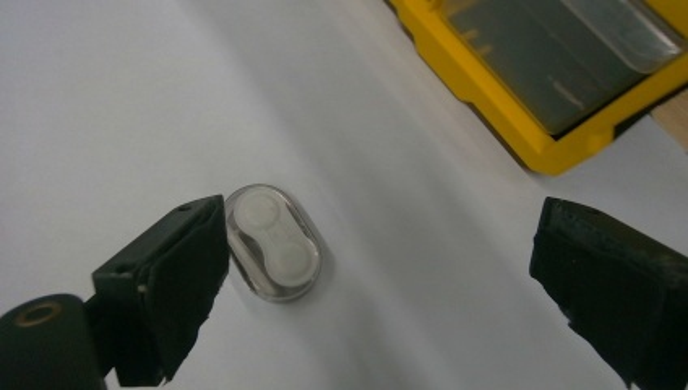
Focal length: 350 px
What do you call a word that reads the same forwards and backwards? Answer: It is called a palindrome.
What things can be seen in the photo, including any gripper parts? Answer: Small clear oval case, yellow-framed container, black gripper fingers, white surface
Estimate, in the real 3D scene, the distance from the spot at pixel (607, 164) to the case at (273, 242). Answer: 240 millimetres
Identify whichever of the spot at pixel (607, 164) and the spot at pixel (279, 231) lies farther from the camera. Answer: the spot at pixel (607, 164)
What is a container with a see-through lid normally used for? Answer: It is used to store things while letting you see what is inside.
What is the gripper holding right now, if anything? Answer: Nothing
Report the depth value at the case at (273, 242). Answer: 180 millimetres
